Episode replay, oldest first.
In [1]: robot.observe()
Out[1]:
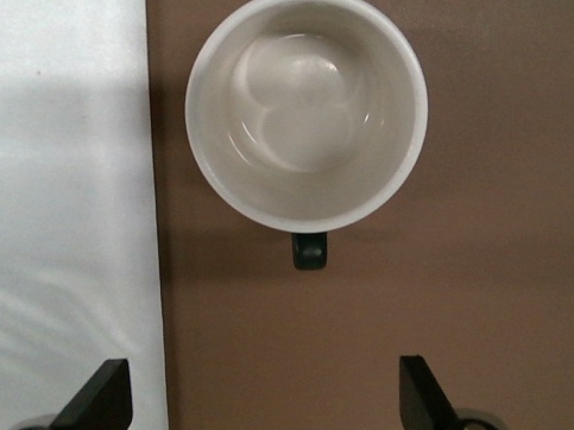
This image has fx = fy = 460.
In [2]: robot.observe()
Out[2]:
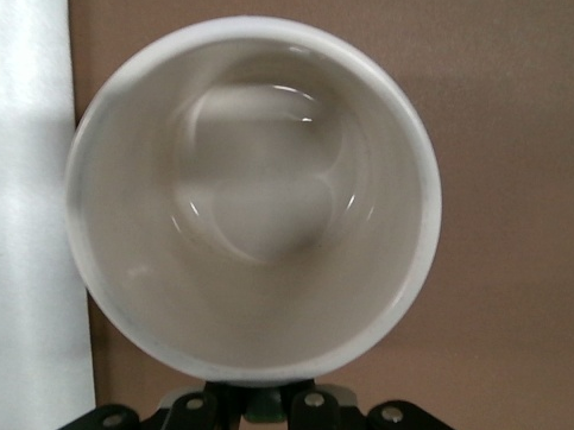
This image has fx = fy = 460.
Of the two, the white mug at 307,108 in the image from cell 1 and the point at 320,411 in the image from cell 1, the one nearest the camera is the white mug at 307,108 in the image from cell 1.
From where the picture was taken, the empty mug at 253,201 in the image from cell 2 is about 19.7 cm away.
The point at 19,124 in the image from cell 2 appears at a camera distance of 19.8 cm.
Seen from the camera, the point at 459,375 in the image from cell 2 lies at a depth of 22.1 cm.
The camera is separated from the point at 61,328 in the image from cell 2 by 21.8 cm.
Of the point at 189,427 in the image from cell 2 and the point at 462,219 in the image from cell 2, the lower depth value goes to the point at 189,427 in the image from cell 2.
